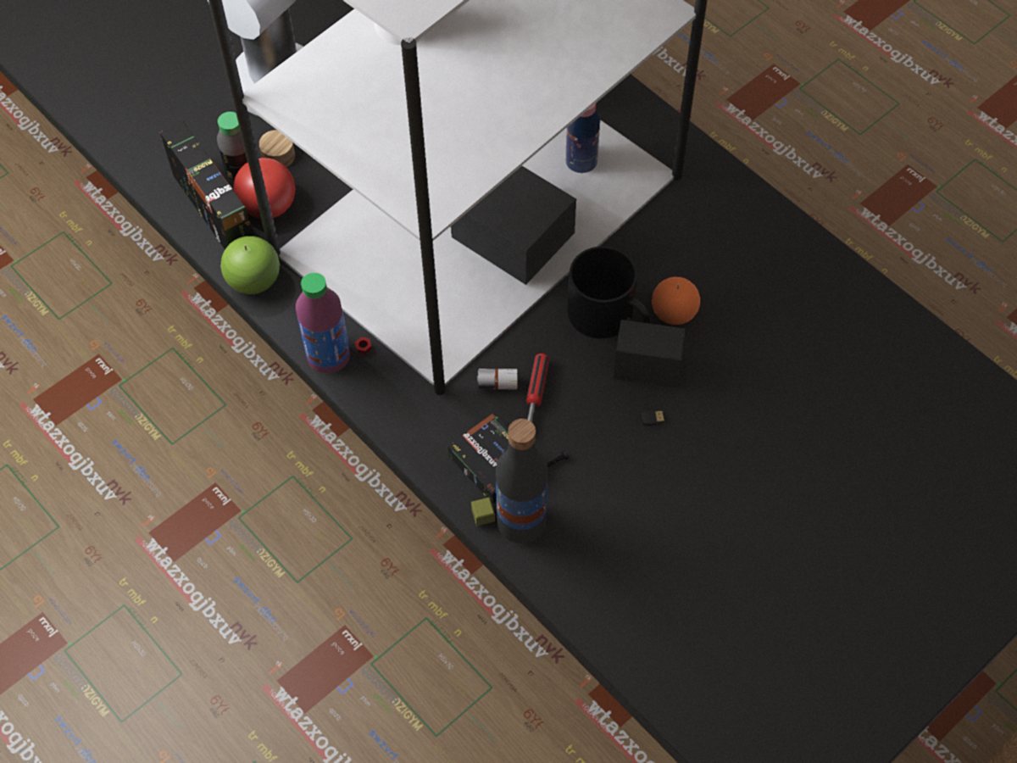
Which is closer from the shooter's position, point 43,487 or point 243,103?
point 243,103

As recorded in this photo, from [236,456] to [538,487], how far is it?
1.096 metres

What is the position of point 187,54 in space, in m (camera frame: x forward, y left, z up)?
(2.273, 0.478, 0.486)

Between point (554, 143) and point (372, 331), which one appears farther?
point (554, 143)

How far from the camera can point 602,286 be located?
205.1cm

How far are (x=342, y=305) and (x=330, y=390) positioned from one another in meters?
0.128

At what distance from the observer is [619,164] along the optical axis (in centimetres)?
215.4

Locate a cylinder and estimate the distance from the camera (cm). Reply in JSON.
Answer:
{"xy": [277, 147], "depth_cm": 214.5}

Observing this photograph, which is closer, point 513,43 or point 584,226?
point 513,43

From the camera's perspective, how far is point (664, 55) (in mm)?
3192

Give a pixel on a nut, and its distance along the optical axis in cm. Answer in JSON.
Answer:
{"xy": [364, 349], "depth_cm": 199.6}

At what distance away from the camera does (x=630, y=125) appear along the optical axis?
7.213 ft

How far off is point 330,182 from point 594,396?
50.3 cm

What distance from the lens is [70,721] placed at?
2.471 m

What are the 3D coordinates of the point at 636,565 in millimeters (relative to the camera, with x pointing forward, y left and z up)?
(1848, -155, -222)

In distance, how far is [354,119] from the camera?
1.788 metres

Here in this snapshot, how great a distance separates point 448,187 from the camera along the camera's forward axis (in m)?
1.736

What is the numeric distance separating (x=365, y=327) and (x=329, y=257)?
0.126 metres

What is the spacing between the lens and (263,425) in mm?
2748
